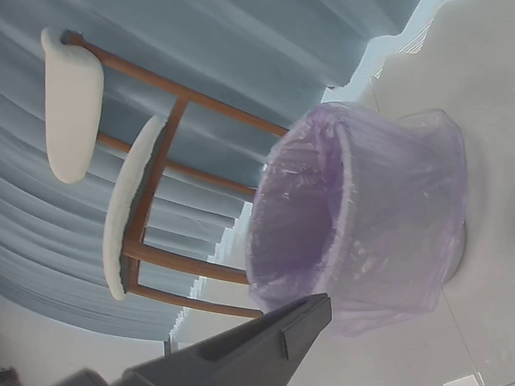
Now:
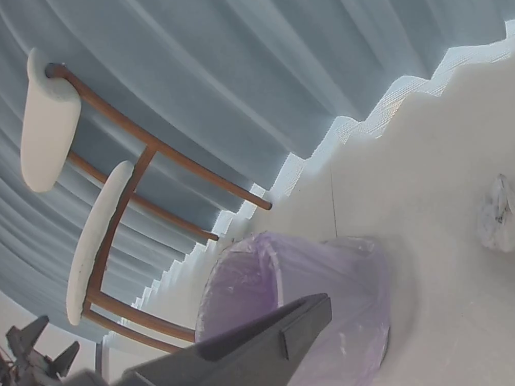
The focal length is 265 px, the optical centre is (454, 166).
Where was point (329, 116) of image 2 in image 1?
[363, 40]
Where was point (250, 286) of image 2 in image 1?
[309, 190]
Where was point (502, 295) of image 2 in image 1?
out of view
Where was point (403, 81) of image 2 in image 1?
out of view
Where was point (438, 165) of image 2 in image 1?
[490, 51]
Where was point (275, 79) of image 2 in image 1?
[304, 4]
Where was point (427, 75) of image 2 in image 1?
out of view
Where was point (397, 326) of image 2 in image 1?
[474, 215]
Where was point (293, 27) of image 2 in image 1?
out of view
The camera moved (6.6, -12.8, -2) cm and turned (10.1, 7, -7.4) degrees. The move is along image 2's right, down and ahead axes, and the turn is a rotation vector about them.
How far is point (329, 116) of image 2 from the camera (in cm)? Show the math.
Same point in image 1: (363, 40)
Lens distortion: too large to triangulate
Depth ≈ 74.6 cm
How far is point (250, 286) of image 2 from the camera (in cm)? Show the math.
Same point in image 1: (309, 190)
Lens distortion: too large to triangulate
Depth ≈ 33.2 cm
